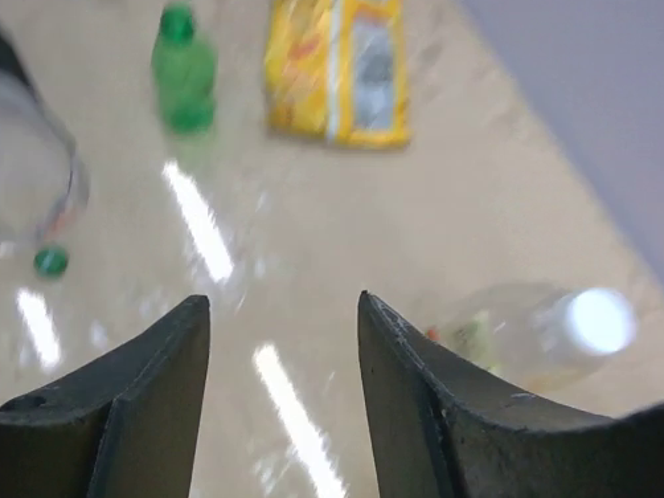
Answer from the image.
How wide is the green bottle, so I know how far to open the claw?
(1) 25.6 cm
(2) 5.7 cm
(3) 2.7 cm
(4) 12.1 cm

2

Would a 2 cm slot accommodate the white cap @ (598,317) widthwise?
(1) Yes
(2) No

2

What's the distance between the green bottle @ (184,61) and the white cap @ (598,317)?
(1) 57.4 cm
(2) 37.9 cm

2

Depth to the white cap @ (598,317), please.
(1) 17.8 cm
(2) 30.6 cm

2

